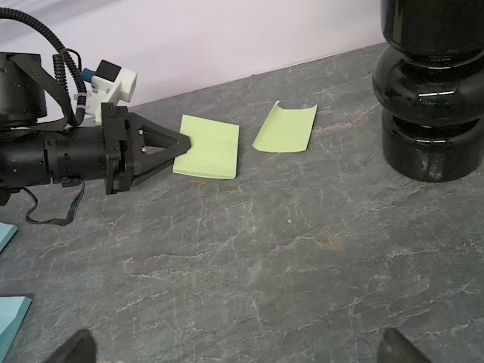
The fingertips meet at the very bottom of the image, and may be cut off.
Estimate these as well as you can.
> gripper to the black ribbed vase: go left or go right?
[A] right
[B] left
A
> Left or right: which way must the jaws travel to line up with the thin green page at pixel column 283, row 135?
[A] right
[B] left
A
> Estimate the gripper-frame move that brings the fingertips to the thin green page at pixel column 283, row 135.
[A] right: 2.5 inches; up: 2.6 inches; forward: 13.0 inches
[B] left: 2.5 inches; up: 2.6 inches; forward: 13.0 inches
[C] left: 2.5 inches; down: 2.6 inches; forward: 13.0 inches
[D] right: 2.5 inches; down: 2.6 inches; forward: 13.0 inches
D
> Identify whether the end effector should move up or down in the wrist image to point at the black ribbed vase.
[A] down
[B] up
B
